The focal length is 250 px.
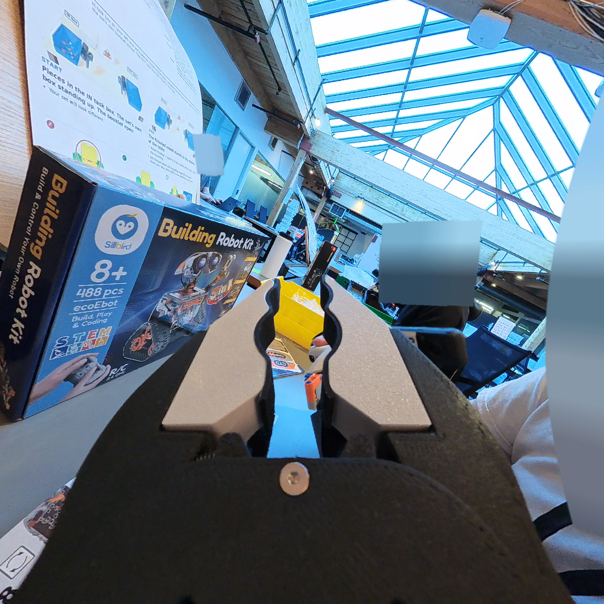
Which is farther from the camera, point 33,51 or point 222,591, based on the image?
point 33,51

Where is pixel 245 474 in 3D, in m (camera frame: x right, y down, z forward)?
(-0.011, 0.035, 0.051)

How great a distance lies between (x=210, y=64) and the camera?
4.412m

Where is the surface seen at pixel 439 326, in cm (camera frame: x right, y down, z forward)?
(60.0, 10.6, 110.2)

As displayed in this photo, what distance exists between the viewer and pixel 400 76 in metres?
4.945

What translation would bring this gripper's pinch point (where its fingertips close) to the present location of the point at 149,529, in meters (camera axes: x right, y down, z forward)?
(-0.026, 0.054, -0.109)

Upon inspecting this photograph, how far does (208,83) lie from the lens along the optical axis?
4.559 m

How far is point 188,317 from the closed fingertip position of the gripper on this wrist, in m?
0.281

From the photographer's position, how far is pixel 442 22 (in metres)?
3.822

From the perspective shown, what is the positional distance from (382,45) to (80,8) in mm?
6131

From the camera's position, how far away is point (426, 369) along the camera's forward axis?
0.078 metres

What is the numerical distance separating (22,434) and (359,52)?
21.489ft

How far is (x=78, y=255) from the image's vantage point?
7.39 inches

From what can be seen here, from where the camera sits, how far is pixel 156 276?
0.886ft

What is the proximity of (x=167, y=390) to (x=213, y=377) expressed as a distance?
0.013 metres

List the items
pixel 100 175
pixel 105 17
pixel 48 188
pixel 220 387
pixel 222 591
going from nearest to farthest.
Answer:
pixel 222 591 < pixel 220 387 < pixel 48 188 < pixel 100 175 < pixel 105 17

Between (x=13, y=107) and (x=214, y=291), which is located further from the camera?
(x=214, y=291)

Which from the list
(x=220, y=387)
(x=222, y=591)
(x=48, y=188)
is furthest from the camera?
(x=48, y=188)

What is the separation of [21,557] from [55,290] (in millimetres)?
168

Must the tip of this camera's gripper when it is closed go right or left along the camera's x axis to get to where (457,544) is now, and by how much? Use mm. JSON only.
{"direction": "right", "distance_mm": 26}

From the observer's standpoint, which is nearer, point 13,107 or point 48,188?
point 48,188

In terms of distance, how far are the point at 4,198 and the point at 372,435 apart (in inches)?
12.41

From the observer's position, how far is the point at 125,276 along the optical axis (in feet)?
0.769

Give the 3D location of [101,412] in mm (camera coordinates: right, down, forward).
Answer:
(-211, 116, 267)

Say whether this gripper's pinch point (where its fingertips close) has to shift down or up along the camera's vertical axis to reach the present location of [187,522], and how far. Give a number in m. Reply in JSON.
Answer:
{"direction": "down", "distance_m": 0.053}

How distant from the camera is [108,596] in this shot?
0.123 feet

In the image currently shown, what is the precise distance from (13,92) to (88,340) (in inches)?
8.24
